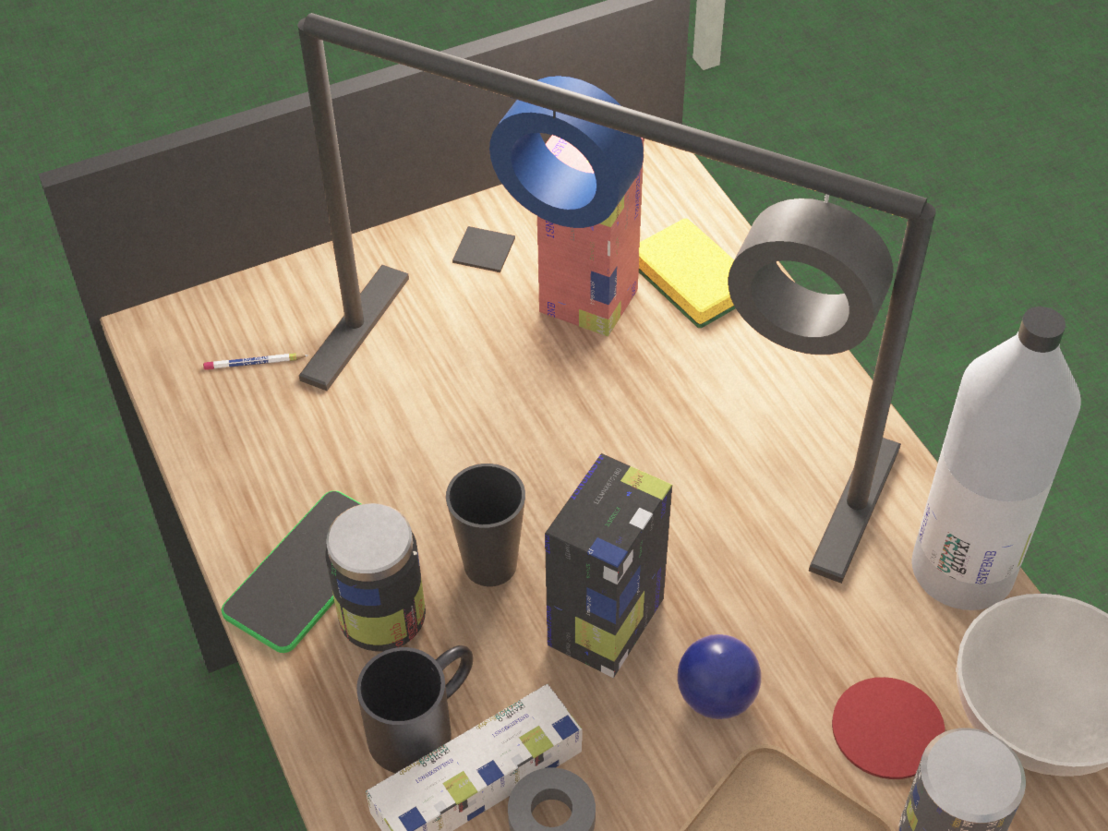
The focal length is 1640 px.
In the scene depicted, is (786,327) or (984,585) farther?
(984,585)

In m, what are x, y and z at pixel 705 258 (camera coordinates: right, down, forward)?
(0.149, -0.154, 1.606)

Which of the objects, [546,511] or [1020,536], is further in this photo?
[546,511]

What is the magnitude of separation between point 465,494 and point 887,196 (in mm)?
432

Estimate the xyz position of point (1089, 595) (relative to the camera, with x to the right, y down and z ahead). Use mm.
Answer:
(713, 239, 2182)

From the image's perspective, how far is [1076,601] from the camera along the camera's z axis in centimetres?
130.8

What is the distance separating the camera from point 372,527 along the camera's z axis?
1293 mm

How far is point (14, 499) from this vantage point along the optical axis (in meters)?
2.30

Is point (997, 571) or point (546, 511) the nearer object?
point (997, 571)

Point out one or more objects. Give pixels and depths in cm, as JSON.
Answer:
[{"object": "mug", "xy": [408, 697], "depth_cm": 132.3}, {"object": "phone", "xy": [290, 582], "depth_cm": 139.4}]

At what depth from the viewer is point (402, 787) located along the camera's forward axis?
48.81 inches

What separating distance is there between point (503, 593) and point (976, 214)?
151.5 cm

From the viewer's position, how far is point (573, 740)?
1276 mm

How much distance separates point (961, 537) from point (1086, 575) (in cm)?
98.0

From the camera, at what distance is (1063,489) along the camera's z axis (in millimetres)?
2292

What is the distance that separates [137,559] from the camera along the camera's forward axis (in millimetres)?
2233

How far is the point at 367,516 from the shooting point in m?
1.30

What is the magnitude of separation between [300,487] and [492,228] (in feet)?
1.20
